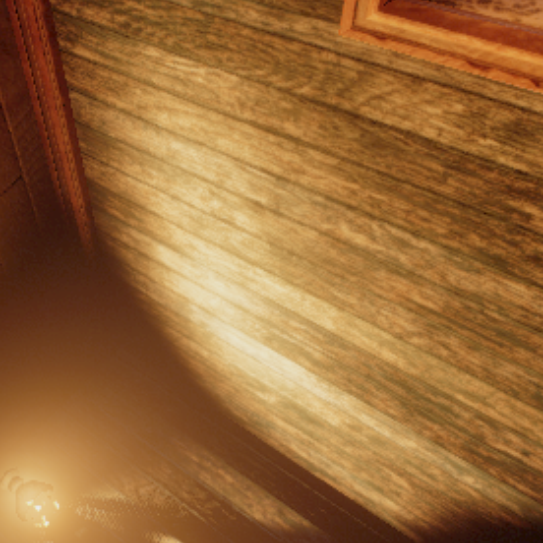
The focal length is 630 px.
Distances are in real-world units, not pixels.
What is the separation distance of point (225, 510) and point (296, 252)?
2008 millimetres

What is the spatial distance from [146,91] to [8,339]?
199 centimetres

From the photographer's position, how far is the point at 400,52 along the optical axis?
1983mm

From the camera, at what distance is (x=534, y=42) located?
5.92ft

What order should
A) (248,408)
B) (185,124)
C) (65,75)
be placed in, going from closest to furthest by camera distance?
(185,124) → (65,75) → (248,408)

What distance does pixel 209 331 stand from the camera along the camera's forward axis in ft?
12.6

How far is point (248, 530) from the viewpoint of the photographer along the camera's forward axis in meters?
3.98

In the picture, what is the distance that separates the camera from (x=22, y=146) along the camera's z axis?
10.6 ft

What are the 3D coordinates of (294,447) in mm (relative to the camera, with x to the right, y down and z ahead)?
(116, 1152, 4184)

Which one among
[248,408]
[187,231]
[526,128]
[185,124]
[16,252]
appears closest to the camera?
[526,128]

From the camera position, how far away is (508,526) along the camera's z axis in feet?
11.1

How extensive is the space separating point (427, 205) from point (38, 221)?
226 centimetres

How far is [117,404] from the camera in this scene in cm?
446

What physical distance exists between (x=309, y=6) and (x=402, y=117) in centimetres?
46

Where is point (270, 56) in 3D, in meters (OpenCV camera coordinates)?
(-0.03, -0.76, 2.33)

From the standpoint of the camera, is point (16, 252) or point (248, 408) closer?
point (16, 252)

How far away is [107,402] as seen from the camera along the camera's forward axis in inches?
176

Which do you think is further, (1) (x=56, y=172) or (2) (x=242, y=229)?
(1) (x=56, y=172)

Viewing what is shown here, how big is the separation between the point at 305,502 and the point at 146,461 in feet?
3.53

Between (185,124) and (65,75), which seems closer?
(185,124)

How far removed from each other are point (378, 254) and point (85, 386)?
2.75 m

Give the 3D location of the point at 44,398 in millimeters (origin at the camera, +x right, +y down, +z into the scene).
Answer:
(-1675, 939, 4366)

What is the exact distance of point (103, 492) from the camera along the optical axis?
4017 millimetres
